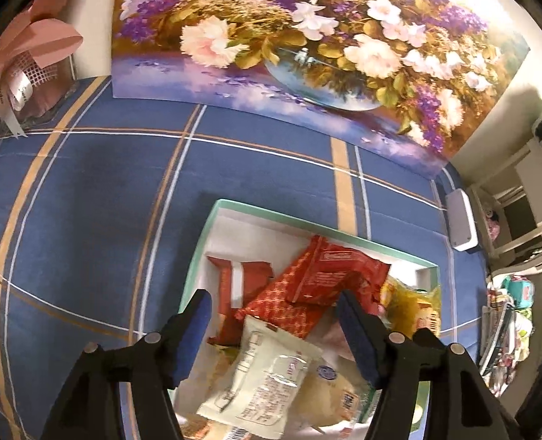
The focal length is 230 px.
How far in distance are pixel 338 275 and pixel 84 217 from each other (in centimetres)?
25.9

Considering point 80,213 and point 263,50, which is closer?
point 80,213

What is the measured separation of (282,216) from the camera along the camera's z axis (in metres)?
0.21

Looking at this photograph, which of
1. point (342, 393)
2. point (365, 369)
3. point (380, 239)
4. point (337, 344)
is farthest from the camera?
point (380, 239)

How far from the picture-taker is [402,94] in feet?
0.82

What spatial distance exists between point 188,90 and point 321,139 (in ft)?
0.68

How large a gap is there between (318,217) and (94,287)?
254 millimetres

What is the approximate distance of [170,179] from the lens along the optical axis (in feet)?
0.75

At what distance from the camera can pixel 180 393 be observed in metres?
0.14

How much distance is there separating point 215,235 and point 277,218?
0.203ft

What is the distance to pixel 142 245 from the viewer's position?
7.59 inches

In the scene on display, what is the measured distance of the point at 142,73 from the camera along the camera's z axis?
235 millimetres

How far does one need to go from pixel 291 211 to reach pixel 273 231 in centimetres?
3.5

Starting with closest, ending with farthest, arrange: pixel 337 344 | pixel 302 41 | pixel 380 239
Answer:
pixel 337 344
pixel 302 41
pixel 380 239

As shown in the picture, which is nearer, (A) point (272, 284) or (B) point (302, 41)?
(A) point (272, 284)

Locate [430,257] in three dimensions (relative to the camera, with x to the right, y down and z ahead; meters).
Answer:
(0.251, 0.055, 0.289)

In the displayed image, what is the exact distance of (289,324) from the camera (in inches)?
6.63

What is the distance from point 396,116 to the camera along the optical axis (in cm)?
28.1

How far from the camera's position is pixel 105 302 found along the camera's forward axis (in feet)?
0.53

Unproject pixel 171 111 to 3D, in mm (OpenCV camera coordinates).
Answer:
(-140, -155, 270)

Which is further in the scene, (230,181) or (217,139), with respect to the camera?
(217,139)

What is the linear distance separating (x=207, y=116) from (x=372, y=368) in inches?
12.54

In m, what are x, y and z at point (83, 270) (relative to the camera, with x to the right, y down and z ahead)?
(-0.188, 0.046, 0.163)
